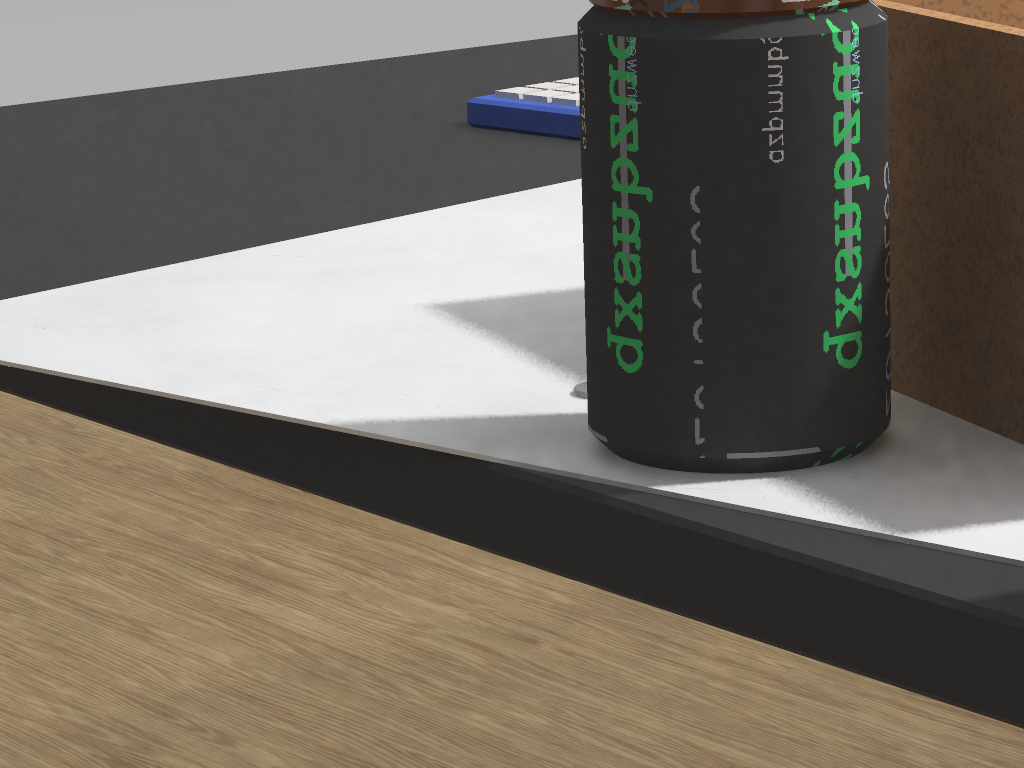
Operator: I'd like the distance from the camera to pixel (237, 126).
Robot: Approx. 1.73 meters.
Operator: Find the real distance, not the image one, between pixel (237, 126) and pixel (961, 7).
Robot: Approx. 0.55 meters.
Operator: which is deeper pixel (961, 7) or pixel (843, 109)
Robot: Pixel (961, 7).
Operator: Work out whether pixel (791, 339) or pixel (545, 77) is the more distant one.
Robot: Pixel (545, 77).
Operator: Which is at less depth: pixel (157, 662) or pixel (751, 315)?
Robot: Pixel (751, 315).
